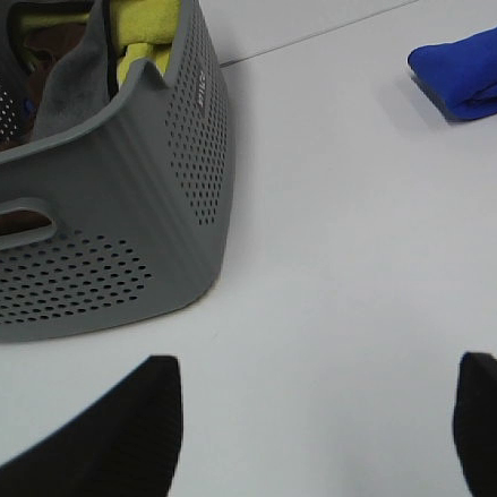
does the grey perforated plastic basket at pixel column 131, row 186 fall within 45 cm of gripper tips Yes.
